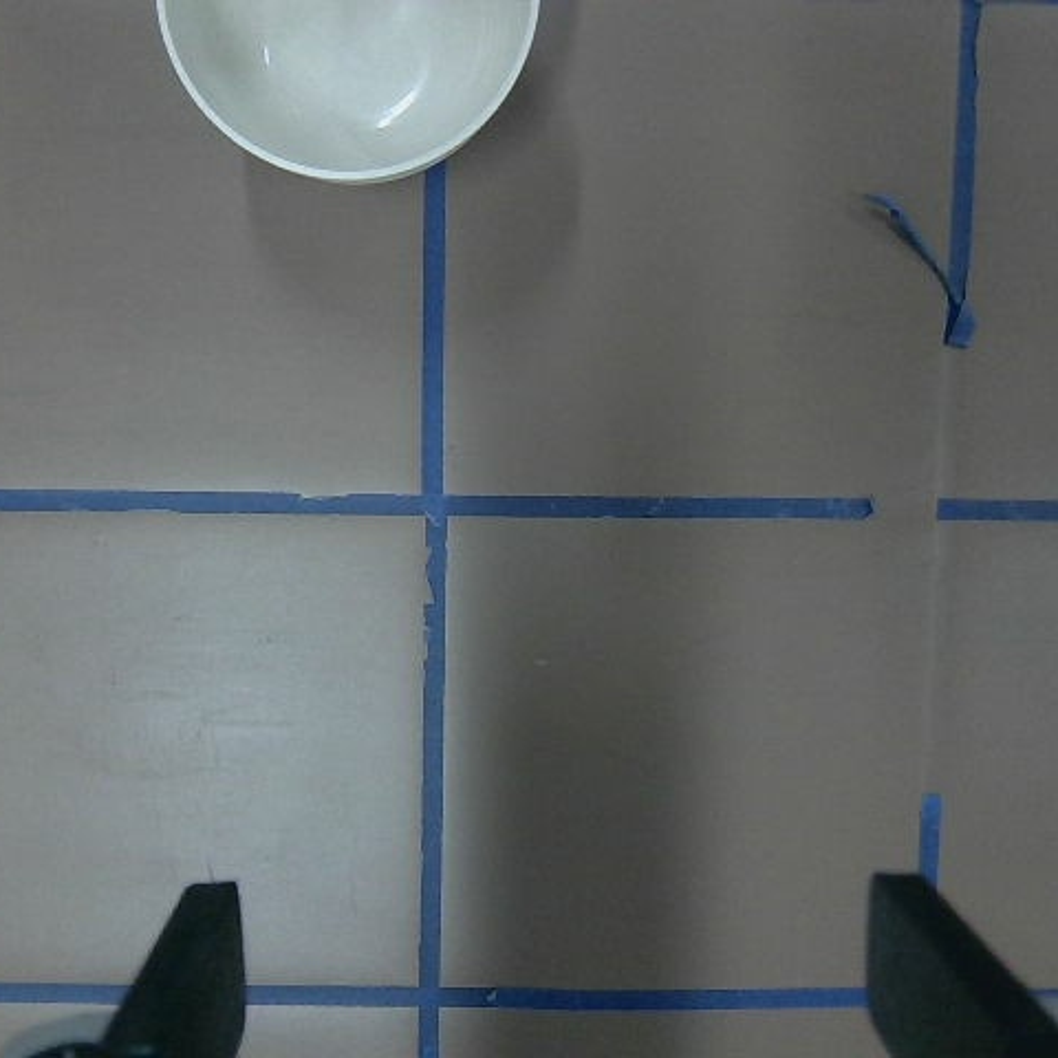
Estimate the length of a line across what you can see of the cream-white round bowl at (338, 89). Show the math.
Actual size ~ 12.6 cm
Edge pixels: (188, 91), (508, 91)
Size in pixels = 508 - 188 = 320 px
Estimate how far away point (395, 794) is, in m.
0.49
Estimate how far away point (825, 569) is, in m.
0.49
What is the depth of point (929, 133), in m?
0.47
